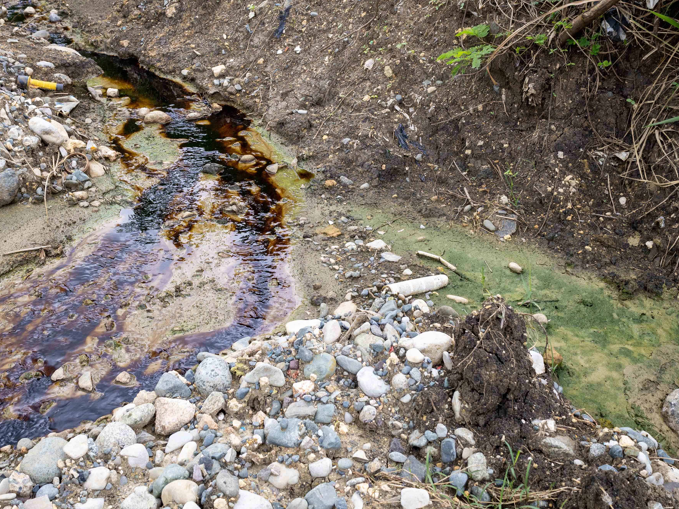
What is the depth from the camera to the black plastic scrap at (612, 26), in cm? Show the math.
Edge pixels: (603, 15), (626, 39)
True span across the view ~ 19.8 cm
Apparent span = sqrt((626 - 603)**2 + (39 - 15)**2) = 33 px
Focal length ~ 560 px
Depth = focal length * true span / apparent span = 560 * 19.8 / 33 = 336.0 cm
